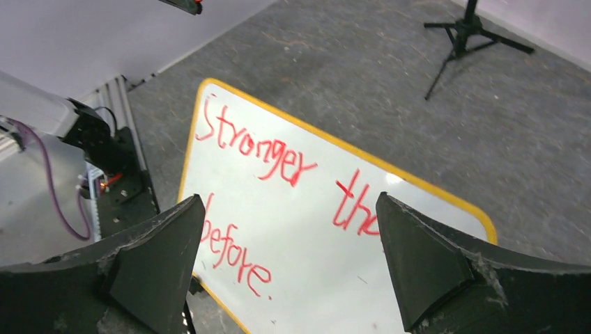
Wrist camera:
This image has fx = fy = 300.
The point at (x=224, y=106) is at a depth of fourteen inches.
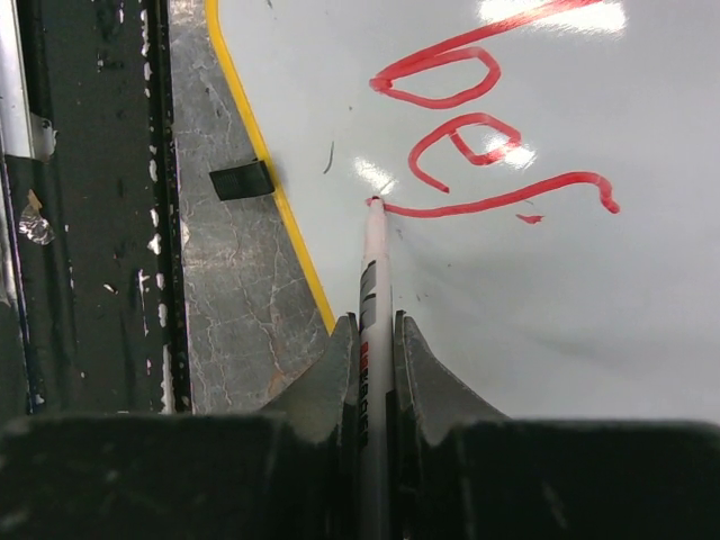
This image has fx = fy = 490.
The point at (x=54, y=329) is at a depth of nine inches.
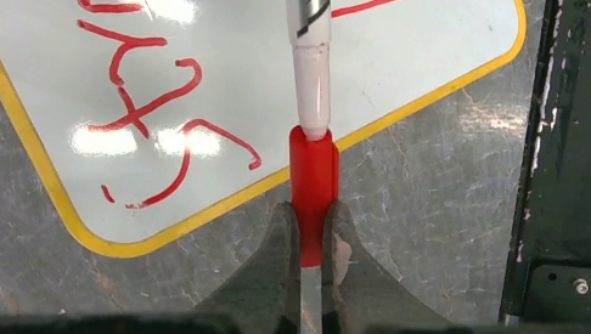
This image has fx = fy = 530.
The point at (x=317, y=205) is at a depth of five inches.
